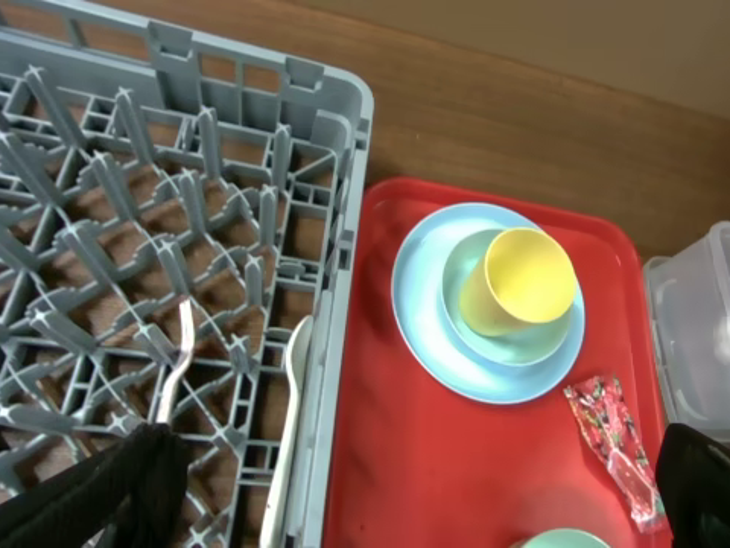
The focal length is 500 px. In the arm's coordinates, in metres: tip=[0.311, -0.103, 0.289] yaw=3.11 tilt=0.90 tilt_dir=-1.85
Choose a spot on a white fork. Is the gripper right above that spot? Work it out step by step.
White fork: at (168, 398)
Spot straight below the gripper: (312, 473)
Error right in the image: about -0.094 m
Error up in the image: about 0.047 m
Image right, in the arm's axes = (cos(yaw), sin(yaw)) = (cos(3.11), sin(3.11)) = (-1.000, 0.032)
Image up, in the arm's axes = (-sin(yaw), cos(yaw)) = (-0.032, -1.000)
Move = error right * image right + error up * image up = -0.094 * (-1.000, 0.032) + 0.047 * (-0.032, -1.000) = (0.092, -0.050) m
Goal = tip + move = (0.311, -0.103) + (0.092, -0.050) = (0.403, -0.153) m
Length of the move = sqrt(0.092^2 + (-0.050)^2) = 0.105 m
Lined up (within 0.02 m)? 0.105 >= 0.02, so no
